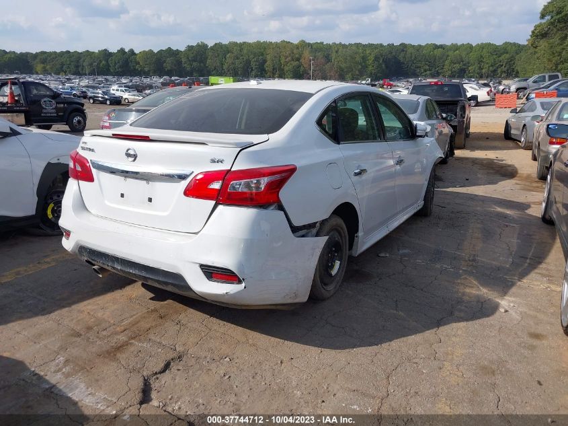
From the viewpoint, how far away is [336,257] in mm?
3895

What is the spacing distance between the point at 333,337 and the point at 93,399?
62.5 inches

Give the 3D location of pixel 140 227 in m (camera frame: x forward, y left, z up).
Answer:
(3.24, 0.96, -0.09)

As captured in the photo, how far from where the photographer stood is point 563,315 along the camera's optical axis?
11.1ft

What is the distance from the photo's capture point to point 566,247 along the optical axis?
411 cm

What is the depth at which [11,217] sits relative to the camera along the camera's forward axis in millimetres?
4996

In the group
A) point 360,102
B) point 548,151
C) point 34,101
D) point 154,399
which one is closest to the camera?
point 154,399

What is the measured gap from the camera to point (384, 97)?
4.96 m

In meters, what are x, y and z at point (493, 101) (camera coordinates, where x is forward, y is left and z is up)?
(40.53, -17.49, 9.31)

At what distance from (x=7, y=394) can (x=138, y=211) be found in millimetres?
1288

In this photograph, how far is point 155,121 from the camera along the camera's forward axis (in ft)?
13.1

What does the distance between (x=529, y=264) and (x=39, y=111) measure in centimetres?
1689

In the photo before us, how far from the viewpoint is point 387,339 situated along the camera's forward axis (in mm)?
3410

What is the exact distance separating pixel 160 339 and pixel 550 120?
8.95m

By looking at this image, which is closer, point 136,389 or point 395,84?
point 136,389

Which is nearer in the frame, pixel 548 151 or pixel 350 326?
pixel 350 326

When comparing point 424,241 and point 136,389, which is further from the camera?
point 424,241

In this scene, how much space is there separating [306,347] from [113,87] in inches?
2151

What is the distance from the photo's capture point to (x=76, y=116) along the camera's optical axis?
61.0ft

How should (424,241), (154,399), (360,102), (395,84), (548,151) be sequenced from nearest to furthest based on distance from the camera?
(154,399) < (360,102) < (424,241) < (548,151) < (395,84)

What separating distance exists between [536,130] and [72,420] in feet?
34.5

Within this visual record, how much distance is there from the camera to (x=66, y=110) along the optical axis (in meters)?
18.0

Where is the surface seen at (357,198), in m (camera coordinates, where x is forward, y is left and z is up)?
(3.95, -0.60, 0.11)
